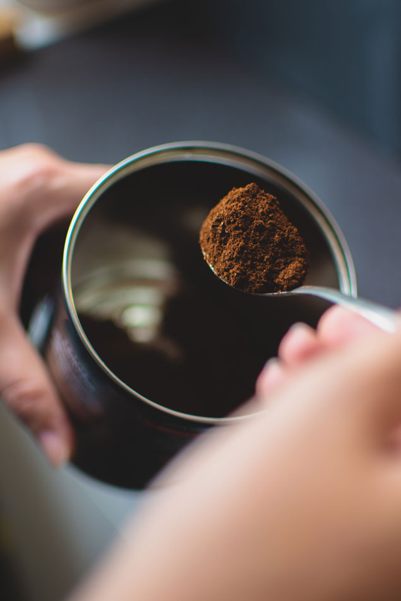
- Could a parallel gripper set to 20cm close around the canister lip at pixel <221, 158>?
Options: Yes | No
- Yes
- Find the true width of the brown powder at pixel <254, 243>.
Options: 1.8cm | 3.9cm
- 3.9cm
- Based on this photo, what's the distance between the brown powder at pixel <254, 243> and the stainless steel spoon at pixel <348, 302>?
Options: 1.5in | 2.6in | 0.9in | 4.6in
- 1.5in
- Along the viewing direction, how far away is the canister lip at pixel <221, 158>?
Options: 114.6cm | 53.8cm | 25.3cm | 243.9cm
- 25.3cm
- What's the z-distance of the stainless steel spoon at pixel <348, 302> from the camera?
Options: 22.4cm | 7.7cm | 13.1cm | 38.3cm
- 22.4cm
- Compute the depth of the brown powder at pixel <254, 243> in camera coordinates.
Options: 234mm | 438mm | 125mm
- 234mm
